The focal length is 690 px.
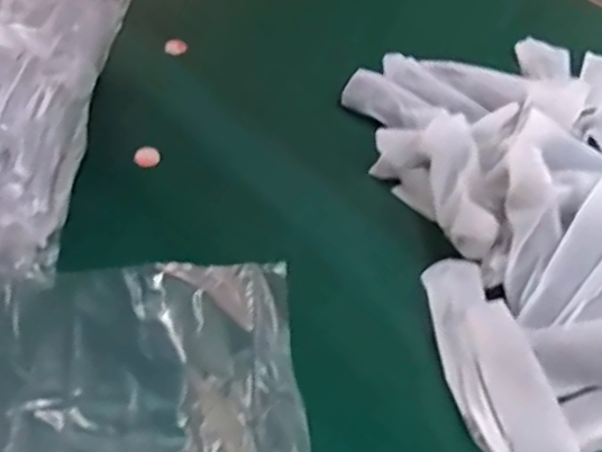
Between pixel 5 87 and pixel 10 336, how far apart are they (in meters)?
0.190

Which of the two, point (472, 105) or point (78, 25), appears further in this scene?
point (472, 105)

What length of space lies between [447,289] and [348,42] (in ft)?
1.306

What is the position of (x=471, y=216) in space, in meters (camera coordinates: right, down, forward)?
(0.140, -0.007, 0.598)

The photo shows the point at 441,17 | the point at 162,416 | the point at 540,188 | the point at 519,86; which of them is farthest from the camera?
the point at 441,17

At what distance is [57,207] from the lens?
565 mm

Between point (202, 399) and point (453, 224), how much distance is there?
0.256 m

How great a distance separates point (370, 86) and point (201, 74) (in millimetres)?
201

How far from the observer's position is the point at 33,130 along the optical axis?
51.1 centimetres

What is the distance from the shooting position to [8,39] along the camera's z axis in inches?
21.65

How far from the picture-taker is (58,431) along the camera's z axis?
0.474m

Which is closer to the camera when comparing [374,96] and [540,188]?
[540,188]

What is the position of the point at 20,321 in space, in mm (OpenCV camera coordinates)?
(-220, 74, 518)

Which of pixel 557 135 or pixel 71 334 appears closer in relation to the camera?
pixel 71 334

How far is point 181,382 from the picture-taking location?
20.10 inches

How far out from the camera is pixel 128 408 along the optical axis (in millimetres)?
492

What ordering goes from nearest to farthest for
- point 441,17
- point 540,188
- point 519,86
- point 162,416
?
1. point 162,416
2. point 540,188
3. point 519,86
4. point 441,17

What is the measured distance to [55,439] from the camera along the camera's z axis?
473 mm

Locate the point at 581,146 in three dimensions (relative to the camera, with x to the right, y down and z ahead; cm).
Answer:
(23.8, -6.7, 62.9)

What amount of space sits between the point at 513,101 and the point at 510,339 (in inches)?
11.20

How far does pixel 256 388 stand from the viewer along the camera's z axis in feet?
1.573

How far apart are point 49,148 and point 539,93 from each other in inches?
18.00

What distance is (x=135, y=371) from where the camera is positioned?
1.685ft
